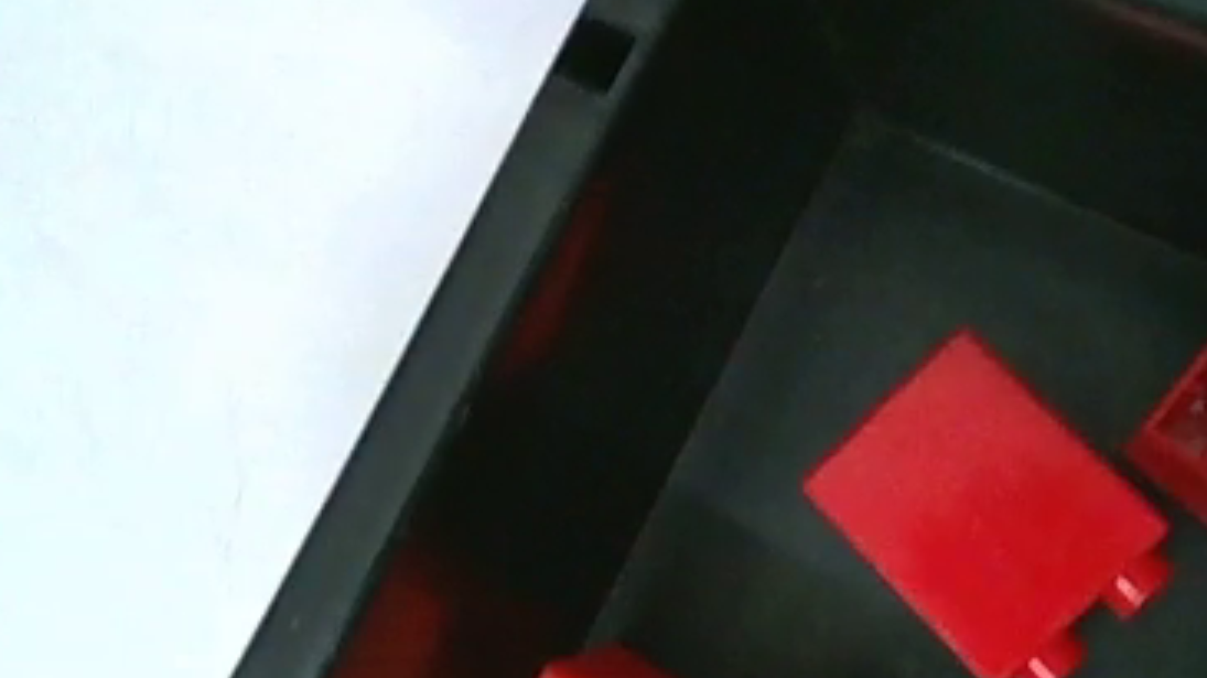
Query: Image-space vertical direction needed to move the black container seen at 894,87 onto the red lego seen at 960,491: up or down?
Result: down
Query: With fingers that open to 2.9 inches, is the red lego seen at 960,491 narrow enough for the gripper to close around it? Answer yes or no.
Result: yes
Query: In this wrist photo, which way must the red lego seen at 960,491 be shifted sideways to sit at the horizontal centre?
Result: left
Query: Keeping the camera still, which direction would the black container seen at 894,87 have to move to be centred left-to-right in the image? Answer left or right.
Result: left
